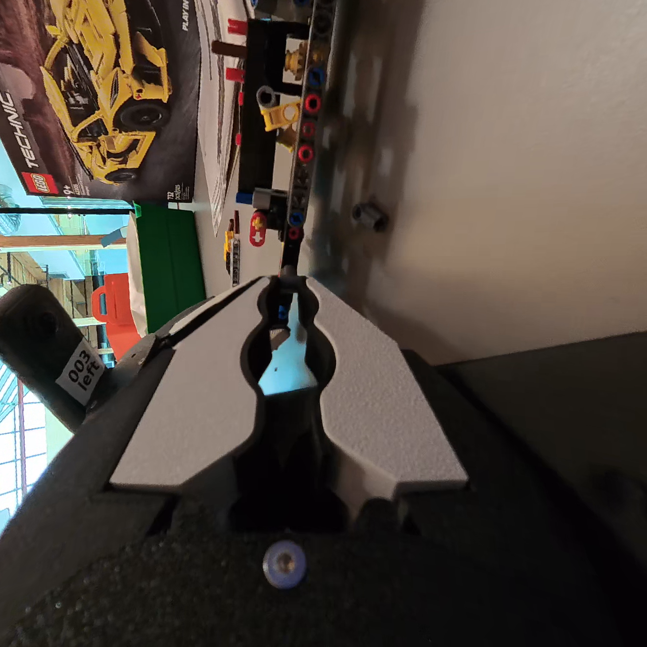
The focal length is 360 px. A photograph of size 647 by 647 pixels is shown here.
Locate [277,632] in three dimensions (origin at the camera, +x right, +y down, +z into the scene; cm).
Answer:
(-0.6, 3.7, 4.4)

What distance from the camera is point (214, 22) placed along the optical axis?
0.984 ft

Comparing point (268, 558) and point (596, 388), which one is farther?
point (596, 388)

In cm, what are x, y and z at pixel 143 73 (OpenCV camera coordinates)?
(-23.1, -31.9, 42.9)

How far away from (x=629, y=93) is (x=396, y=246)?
76 millimetres

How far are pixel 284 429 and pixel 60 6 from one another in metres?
0.494

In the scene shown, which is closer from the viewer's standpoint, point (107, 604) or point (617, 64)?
point (107, 604)

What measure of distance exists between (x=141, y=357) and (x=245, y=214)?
0.551ft

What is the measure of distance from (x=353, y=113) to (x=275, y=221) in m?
0.058

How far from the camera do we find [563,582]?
5.5 centimetres

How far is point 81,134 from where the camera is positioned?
47.0 centimetres

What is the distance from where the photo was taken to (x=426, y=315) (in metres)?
0.132

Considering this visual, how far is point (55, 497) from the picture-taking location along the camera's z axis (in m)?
0.058

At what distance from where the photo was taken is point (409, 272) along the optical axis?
13.7 centimetres

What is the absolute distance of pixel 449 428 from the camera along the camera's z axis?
0.077 m

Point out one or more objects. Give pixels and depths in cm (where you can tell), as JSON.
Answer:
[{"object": "booklet", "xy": [217, 30]}, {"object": "green bin", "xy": [166, 260], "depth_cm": 60.0}, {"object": "pin", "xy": [296, 220], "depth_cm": 15.3}, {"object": "chassis", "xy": [304, 122], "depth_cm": 13.3}]

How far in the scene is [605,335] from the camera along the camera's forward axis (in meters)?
0.084
